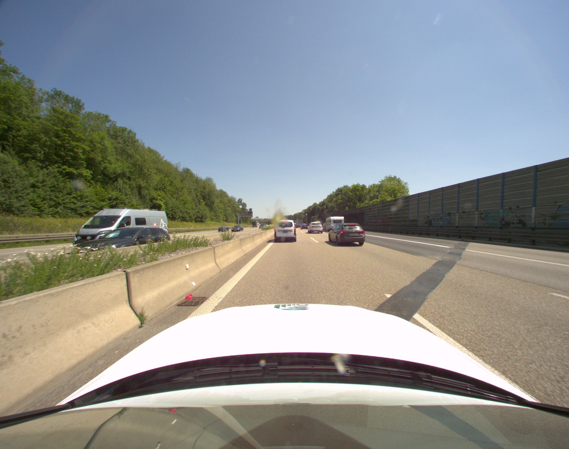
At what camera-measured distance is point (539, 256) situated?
867 cm

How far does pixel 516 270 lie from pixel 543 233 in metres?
11.1

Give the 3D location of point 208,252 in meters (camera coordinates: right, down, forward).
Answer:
(-2.34, 0.85, 6.25)

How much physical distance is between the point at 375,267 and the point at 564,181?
14.2m

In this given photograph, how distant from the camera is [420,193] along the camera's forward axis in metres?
25.2

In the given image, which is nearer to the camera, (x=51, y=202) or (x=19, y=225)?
(x=19, y=225)

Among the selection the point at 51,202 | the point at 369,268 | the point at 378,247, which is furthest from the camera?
the point at 51,202

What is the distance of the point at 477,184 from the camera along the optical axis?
17.6 metres

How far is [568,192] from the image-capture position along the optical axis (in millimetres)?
11799

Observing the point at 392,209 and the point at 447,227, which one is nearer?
the point at 447,227

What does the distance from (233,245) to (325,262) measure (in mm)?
3799

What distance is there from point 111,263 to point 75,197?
35729mm

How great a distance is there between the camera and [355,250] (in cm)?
1110

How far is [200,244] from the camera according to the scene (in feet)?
25.7

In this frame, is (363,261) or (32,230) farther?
(32,230)

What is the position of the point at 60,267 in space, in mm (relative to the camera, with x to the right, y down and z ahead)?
(-3083, 596, 2883)

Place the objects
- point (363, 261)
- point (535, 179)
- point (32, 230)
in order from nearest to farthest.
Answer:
point (363, 261), point (535, 179), point (32, 230)

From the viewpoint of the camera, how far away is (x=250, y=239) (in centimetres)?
1247

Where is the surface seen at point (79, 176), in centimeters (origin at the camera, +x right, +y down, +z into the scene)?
(-3154, -704, 3218)

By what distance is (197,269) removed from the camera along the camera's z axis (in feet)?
17.8

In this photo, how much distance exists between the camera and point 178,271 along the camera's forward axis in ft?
14.8

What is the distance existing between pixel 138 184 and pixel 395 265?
178ft

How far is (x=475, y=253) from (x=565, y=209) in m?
7.78
